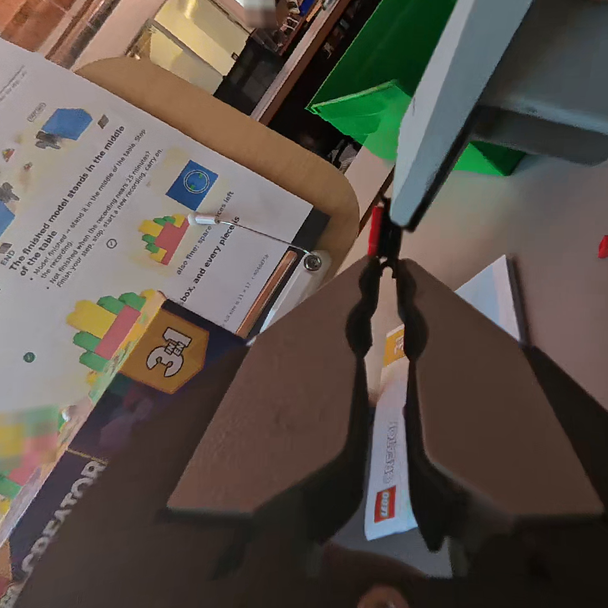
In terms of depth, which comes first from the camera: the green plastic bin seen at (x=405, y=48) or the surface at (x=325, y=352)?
The surface at (x=325, y=352).
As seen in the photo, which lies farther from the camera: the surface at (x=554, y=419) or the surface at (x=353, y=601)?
The surface at (x=554, y=419).
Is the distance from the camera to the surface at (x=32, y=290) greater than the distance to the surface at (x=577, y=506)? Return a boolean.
True
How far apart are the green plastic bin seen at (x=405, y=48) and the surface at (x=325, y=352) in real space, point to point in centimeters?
51.6 centimeters.
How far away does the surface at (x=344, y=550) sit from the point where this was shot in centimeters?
23.5 centimeters.
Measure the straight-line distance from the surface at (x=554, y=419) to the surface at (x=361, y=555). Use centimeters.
18.7 centimeters.
